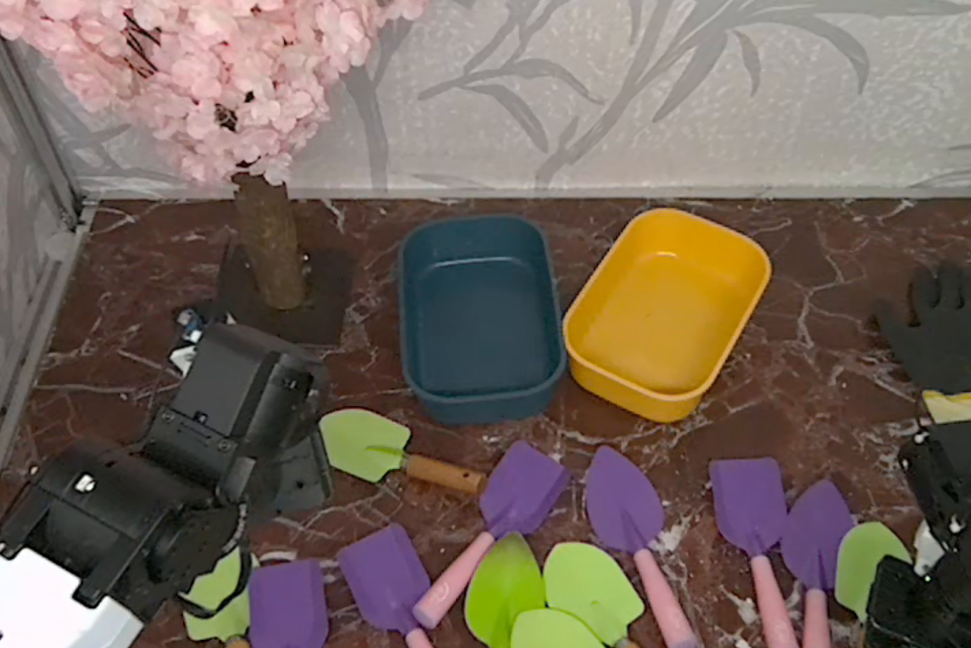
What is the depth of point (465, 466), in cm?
98.1
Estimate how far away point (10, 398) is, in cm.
110.5
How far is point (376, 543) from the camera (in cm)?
93.4
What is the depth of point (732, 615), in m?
0.904
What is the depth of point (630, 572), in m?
0.914
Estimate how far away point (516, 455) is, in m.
0.989
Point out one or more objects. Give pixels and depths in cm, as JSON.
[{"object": "purple pointed shovel pink handle", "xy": [626, 507], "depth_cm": 96.3}, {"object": "green shovel yellow handle", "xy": [504, 585], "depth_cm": 90.7}, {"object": "purple square shovel", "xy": [747, 496], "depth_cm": 95.6}, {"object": "green shovel wooden handle", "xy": [581, 578], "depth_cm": 91.2}, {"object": "dark teal storage box", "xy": [484, 319], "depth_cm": 109.8}, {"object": "purple square shovel pink handle", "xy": [522, 496], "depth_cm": 97.1}]
